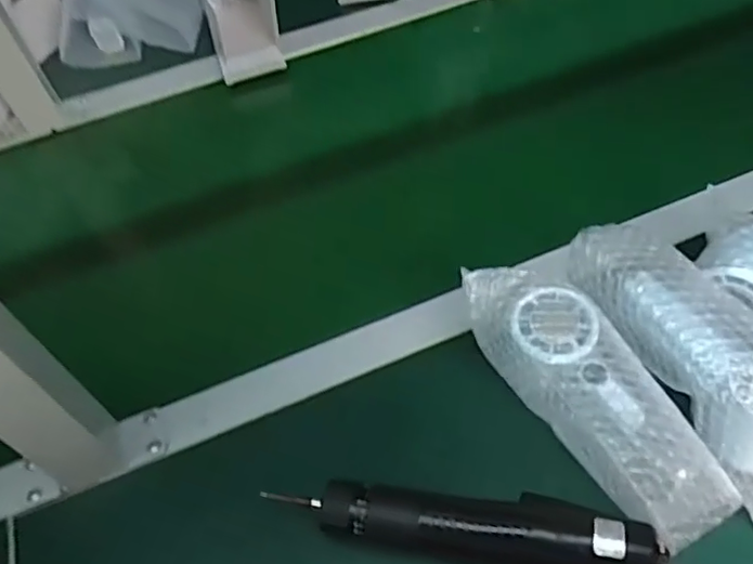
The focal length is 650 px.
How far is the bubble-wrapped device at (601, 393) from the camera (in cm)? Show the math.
Opposite edges: (465, 268), (694, 542)
Actual size: about 22.6 cm
Size in the image = sqrt((694 - 465)^2 + (542 - 268)^2) = 357 px
Distance = focal length * actual size / size in the image = 650 * 22.6 / 357 = 41.1 cm
